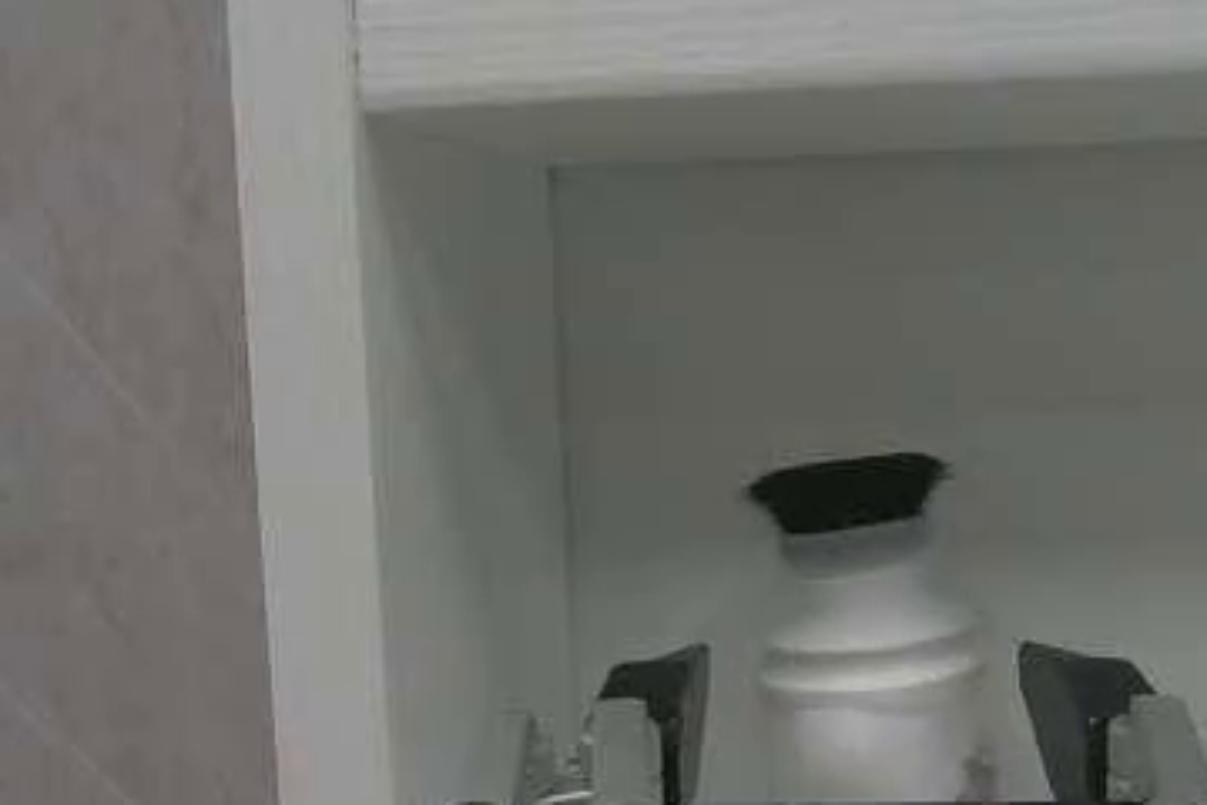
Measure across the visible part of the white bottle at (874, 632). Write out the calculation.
Real size ≈ 3.3 cm
Opposite edges: (769, 644), (976, 621)
Size in pixels = √((976 − 769)² + (644 − 621)²) = 208 px
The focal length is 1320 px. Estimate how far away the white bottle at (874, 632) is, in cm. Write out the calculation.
Distance = focal length × real size / size in pixels = 1320 × 3.3 / 208 = 20.9 cm
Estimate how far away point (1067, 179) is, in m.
0.26
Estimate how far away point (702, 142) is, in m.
0.23
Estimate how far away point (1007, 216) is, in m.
0.26
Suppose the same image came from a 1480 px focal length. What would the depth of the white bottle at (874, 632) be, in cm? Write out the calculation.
Distance = focal length × real size / size in pixels = 1480 × 3.3 / 208 = 23.5 cm
